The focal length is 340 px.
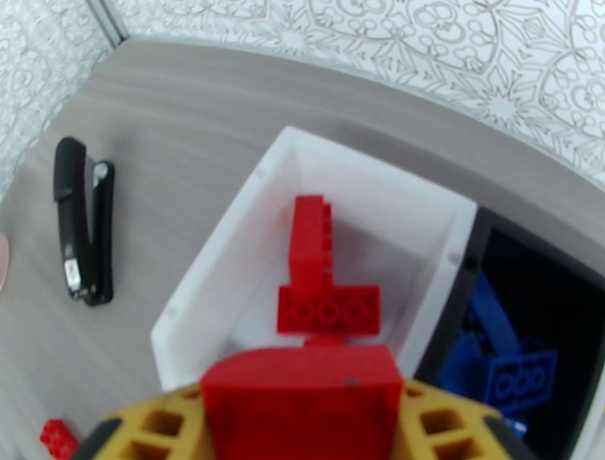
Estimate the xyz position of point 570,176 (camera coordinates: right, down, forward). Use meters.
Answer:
(0.268, -0.054, 0.244)

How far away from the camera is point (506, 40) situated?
211mm

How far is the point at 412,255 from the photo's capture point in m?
0.229

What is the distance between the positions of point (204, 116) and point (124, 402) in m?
0.275

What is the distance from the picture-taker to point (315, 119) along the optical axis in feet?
0.962

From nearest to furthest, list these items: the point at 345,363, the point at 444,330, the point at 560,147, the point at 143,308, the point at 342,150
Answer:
1. the point at 345,363
2. the point at 444,330
3. the point at 342,150
4. the point at 143,308
5. the point at 560,147

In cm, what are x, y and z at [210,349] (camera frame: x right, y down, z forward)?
(-6.0, 7.8, 20.5)

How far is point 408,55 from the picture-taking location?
0.948 ft

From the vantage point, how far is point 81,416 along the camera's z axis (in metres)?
0.205

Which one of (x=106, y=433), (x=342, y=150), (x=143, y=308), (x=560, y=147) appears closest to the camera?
(x=106, y=433)

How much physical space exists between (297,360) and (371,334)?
125 millimetres

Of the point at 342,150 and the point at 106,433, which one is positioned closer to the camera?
the point at 106,433

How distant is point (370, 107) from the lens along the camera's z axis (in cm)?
29.4

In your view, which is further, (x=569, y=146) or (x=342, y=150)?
(x=569, y=146)

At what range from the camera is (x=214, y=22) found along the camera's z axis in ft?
1.192

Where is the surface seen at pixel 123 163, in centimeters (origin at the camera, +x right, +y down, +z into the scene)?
(-18.5, -6.8, 30.3)

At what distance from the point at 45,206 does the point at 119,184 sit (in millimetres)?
123

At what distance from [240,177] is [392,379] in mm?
236

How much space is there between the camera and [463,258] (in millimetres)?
151

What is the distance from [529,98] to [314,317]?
0.284m

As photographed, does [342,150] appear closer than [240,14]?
Yes

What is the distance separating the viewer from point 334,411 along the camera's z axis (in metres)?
0.064

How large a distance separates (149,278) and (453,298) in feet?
0.733
